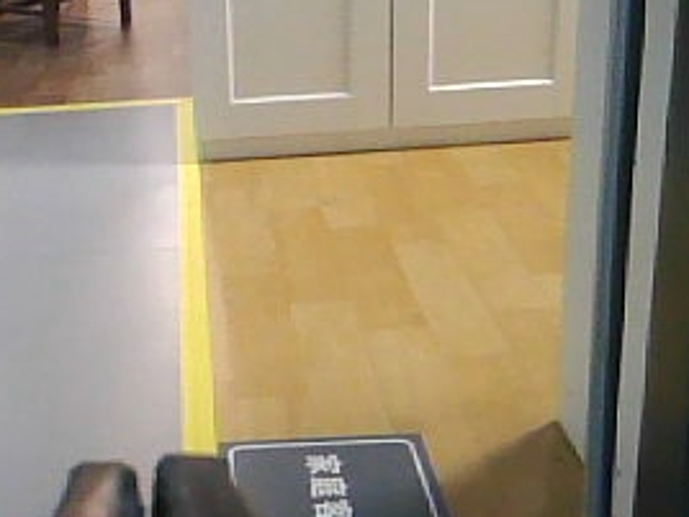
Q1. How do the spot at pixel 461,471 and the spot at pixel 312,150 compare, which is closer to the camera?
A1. the spot at pixel 461,471

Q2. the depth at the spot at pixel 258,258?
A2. The spot at pixel 258,258 sits about 2.60 m away.

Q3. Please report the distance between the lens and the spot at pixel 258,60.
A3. Looks like 3.12 m.

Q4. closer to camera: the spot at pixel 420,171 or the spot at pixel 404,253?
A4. The spot at pixel 404,253, by the look of it.

